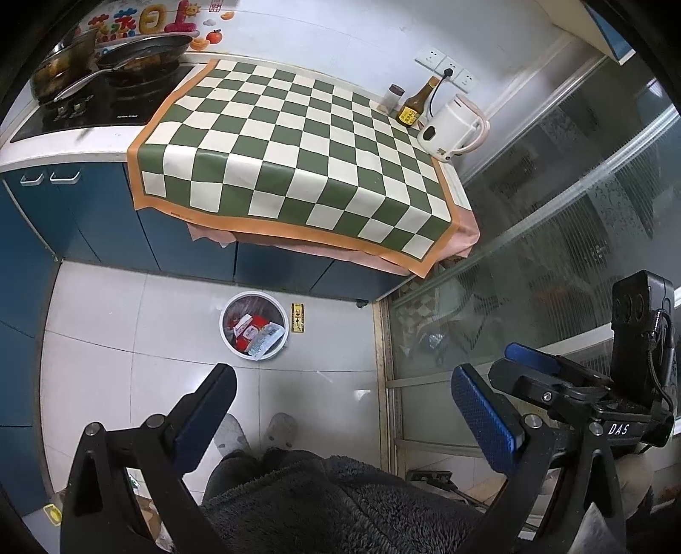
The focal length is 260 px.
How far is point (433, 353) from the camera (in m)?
1.058
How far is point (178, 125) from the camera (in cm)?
42.2
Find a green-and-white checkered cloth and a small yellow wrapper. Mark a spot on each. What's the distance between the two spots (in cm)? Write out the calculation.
Green-and-white checkered cloth: at (297, 157), depth ≈ 52.7 cm
Small yellow wrapper: at (299, 318), depth ≈ 123.2 cm
Difference in the image plane ≈ 44.4 cm
Depth difference = 123.2 - 52.7 = 70.5 cm
Total distance = sqrt(difference in the image plane^2 + depth difference^2) = sqrt(44.4^2 + 70.5^2) = 83.3 cm
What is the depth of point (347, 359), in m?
1.257
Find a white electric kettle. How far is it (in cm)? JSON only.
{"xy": [450, 127], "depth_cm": 68.8}
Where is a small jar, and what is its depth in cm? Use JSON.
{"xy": [393, 96], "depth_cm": 73.5}
